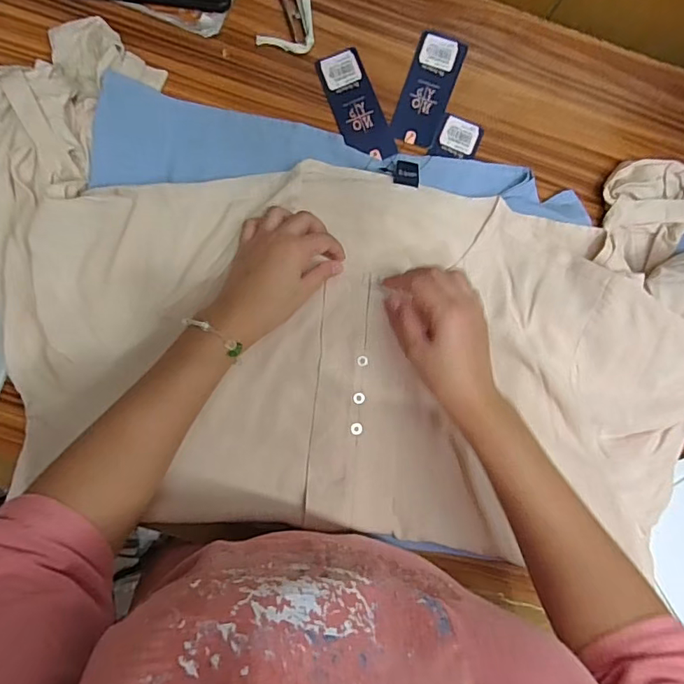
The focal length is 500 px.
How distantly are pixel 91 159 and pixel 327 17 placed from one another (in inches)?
10.70

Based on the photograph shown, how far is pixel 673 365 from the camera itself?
465 millimetres

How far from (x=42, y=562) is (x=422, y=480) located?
31.7cm

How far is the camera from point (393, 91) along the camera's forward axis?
50.3cm

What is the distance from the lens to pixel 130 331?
455mm

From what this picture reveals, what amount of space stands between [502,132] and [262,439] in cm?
39.5

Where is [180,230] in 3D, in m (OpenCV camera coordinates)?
(-0.152, -0.105, 0.466)

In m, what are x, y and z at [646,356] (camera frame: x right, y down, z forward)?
(0.283, 0.013, 0.461)

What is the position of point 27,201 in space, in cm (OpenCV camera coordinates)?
(-27.8, -12.5, 43.9)

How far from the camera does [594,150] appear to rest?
0.52 meters

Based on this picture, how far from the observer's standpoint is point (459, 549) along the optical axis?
463 millimetres

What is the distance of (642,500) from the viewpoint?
480mm

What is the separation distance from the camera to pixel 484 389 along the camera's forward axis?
1.282 ft

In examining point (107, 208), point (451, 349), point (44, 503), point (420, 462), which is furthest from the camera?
point (420, 462)

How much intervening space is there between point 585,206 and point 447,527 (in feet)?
1.14

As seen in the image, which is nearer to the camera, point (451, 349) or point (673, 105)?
point (451, 349)

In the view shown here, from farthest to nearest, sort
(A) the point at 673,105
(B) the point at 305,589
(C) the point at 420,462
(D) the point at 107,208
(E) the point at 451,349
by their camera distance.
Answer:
(A) the point at 673,105, (C) the point at 420,462, (D) the point at 107,208, (E) the point at 451,349, (B) the point at 305,589

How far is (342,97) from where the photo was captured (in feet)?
1.63

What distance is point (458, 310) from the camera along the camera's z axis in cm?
38.5

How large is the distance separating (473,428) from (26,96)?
45.4cm

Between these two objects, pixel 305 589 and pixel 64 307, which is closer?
pixel 305 589

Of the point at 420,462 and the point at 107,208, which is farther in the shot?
the point at 420,462

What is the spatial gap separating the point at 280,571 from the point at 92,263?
1.046 feet
